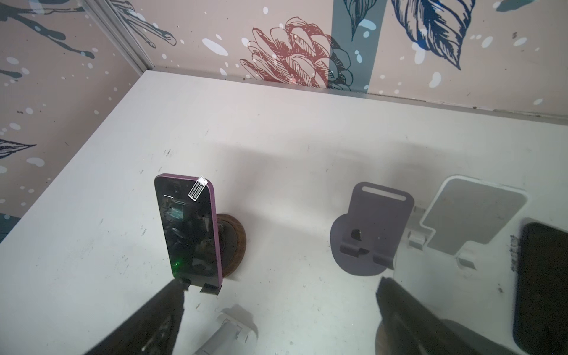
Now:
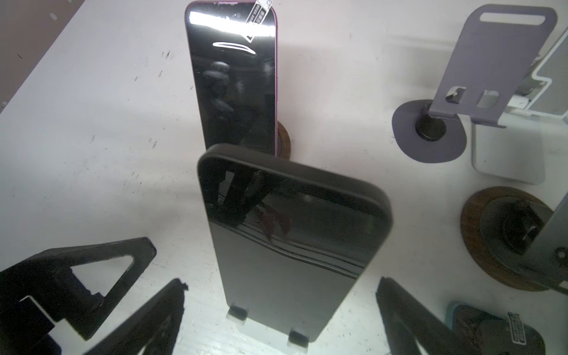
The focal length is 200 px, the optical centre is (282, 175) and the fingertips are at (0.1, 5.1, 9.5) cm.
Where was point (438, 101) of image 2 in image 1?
[346, 235]
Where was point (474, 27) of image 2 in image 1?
[359, 193]
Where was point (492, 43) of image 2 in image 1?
[373, 206]
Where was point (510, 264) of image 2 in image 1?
out of view
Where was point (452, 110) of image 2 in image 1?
[357, 245]
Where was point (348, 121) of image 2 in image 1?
[295, 226]
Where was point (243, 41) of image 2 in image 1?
[190, 199]
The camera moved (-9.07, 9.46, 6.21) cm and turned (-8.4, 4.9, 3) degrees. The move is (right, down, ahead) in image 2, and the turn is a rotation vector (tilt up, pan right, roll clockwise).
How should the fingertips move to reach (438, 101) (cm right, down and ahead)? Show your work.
Same point in image 1: (346, 235)
Lens distortion: small
Without the rotation = (346, 235) rotated by (8.4, -4.9, -3) degrees = (328, 200)
Parallax in x = 328 - 438 = -110 px
Pixels from centre = 328 - 282 = 46 px
Depth = (focal length * move right - pixels from centre * move ahead) / parallax = (200 * (-9.07) - 46 * 6.21) / (-110) = (-1814 - 285.66) / (-110) = -2099.66 / (-110) = 19.1 cm
Right of the camera: about 15.0 cm
Down from the camera: about -6.6 cm
From the fingertips = (right, down, depth) - fingertips = (15.0, -6.6, 19.1) - (0.1, 5.1, 9.5) = (14.9, -11.7, 9.6) cm
Between the fingers? no
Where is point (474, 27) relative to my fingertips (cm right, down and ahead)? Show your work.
Same point in image 1: (359, 193)
Lens distortion: small
Without the rotation = (359, 193) rotated by (8.4, -4.9, -3) degrees = (340, 160)
Parallax in x = 340 - 474 = -134 px
Pixels from centre = 340 - 282 = 58 px
Depth = (focal length * move right - pixels from centre * move ahead) / parallax = (200 * (-9.07) - 58 * 6.21) / (-134) = (-1814 - 360.18) / (-134) = -2174.18 / (-134) = 16.2 cm
Right of the camera: about 15.7 cm
Down from the camera: about -11.3 cm
From the fingertips = (right, down, depth) - fingertips = (15.7, -11.3, 16.2) - (0.1, 5.1, 9.5) = (15.6, -16.4, 6.7) cm
Between the fingers? no
